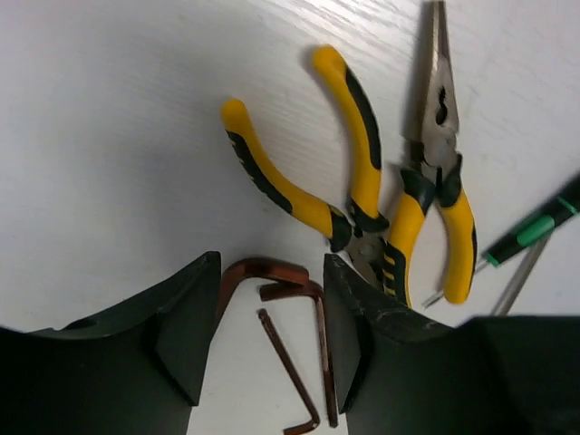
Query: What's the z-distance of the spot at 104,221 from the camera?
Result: About 18.2 cm from the camera.
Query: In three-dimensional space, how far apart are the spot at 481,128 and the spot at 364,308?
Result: Roughly 13.4 cm in a straight line.
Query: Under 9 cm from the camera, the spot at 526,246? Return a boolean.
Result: False
